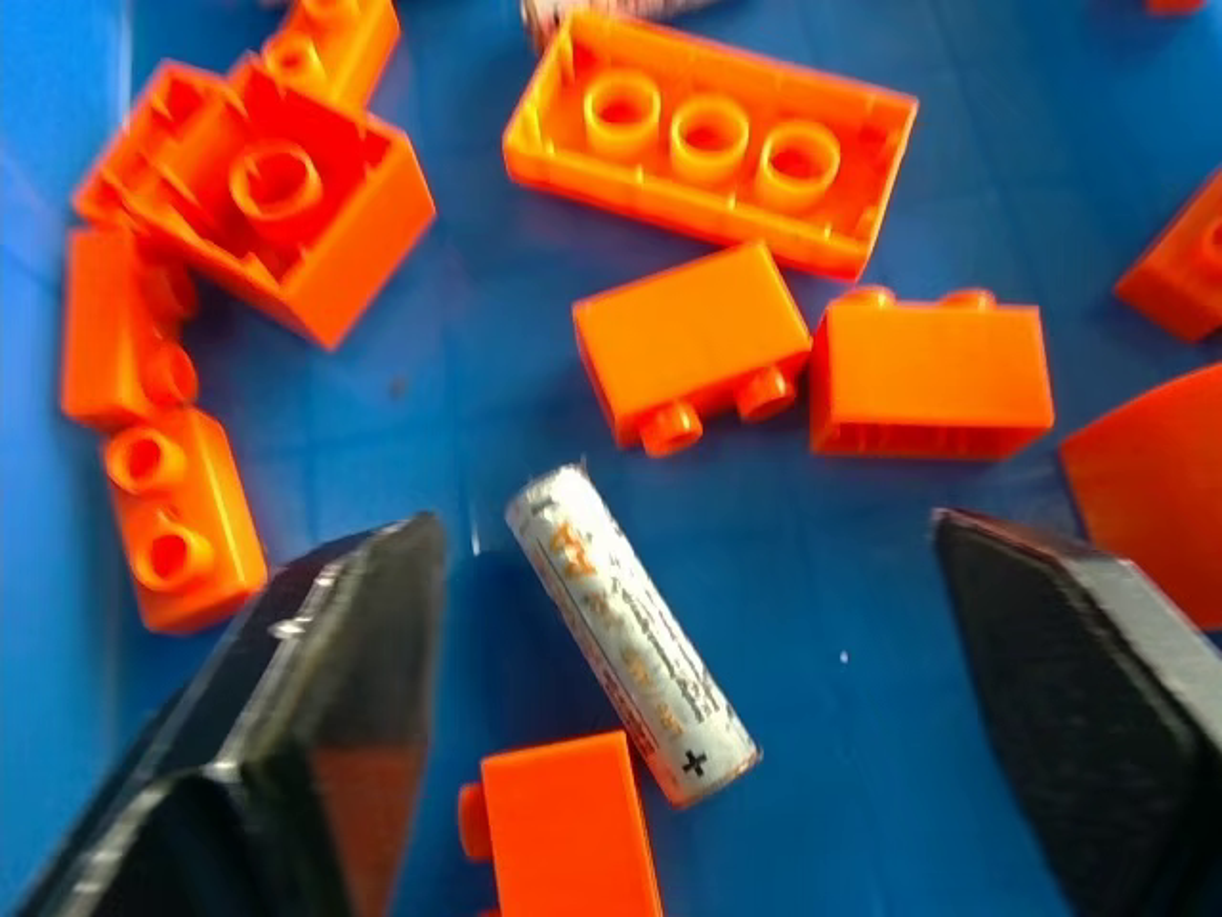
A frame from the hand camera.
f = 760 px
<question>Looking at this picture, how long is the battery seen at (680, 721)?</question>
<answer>Best guess, 4.7 cm.</answer>
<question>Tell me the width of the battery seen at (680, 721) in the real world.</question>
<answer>The battery seen at (680, 721): about 1.3 cm.</answer>
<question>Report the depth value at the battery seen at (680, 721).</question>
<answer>Estimated at 9.7 cm.</answer>
